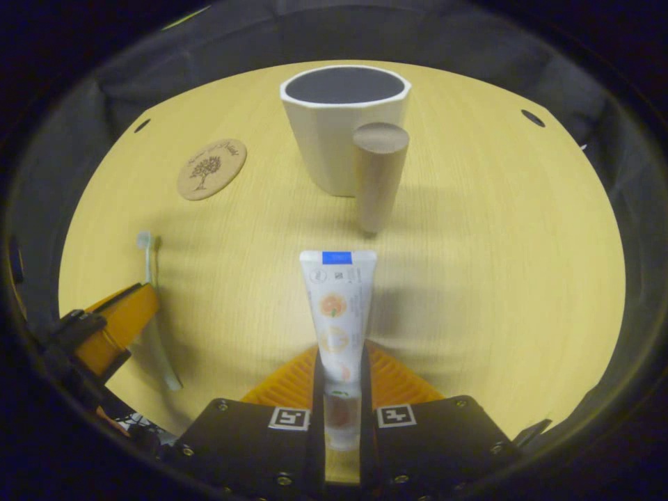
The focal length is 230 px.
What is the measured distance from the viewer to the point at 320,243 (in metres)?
0.165

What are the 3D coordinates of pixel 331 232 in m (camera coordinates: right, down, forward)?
(-0.002, -0.015, 0.167)

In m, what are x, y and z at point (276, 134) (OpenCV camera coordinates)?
(-0.063, -0.143, 0.208)

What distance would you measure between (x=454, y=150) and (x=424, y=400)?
23.4 centimetres

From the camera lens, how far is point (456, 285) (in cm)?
14.4

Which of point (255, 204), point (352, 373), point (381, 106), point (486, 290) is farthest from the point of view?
point (255, 204)

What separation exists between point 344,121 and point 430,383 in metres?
0.195

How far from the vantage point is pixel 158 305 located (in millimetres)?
162

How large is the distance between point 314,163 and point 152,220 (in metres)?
0.202

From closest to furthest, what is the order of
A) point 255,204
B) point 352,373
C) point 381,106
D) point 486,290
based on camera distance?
1. point 381,106
2. point 352,373
3. point 486,290
4. point 255,204

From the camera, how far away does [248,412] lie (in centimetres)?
5.9

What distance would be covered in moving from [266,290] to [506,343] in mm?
197

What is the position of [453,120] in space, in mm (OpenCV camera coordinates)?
(141, -179, 198)

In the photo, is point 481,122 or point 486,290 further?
point 481,122

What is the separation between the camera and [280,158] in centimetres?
19.5

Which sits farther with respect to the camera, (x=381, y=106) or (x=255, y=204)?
(x=255, y=204)

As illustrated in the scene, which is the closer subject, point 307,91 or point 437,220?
point 307,91

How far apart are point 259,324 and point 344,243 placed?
0.306 feet

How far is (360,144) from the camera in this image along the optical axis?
73mm

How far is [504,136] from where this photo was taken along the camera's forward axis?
0.187 m

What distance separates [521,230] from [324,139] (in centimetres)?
18.6

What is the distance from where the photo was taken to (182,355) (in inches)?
5.77

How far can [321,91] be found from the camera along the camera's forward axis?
0.123m
